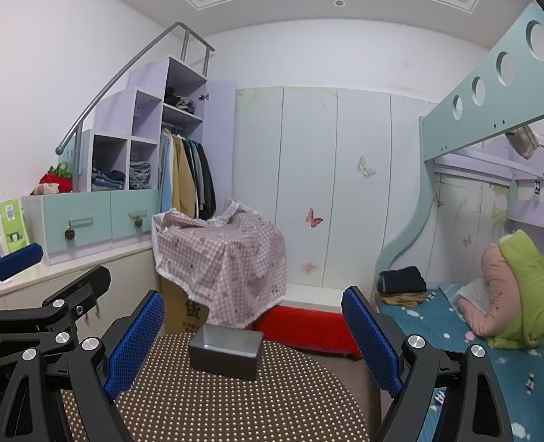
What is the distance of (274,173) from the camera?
1782mm

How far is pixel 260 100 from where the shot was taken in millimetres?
1751

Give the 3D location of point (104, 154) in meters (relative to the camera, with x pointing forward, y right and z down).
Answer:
(1.143, -0.961, -0.398)

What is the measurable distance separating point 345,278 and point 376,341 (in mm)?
1757

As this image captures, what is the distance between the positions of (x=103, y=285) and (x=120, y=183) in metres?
1.197

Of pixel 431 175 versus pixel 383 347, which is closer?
pixel 383 347

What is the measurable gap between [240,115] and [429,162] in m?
1.462

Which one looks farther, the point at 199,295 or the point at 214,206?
the point at 214,206

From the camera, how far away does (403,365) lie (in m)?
0.066

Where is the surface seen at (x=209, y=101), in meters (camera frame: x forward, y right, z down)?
(1.756, -0.481, -0.967)

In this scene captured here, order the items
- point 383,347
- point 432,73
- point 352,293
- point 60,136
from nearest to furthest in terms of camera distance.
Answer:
point 383,347, point 352,293, point 60,136, point 432,73

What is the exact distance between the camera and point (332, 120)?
64.21 inches

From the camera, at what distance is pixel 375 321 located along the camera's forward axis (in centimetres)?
8.9

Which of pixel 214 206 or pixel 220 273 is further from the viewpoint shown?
pixel 214 206

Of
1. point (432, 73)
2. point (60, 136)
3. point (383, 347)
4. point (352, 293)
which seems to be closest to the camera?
point (383, 347)

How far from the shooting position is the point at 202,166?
1.679 metres

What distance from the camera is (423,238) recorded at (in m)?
1.523

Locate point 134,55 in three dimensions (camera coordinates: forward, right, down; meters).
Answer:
(1.353, -1.023, -1.309)

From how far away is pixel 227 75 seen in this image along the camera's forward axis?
1808mm

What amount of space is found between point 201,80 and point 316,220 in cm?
143.9

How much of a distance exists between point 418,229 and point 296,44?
5.603 feet

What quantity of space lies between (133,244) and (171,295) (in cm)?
35.5

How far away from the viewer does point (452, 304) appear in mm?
1252
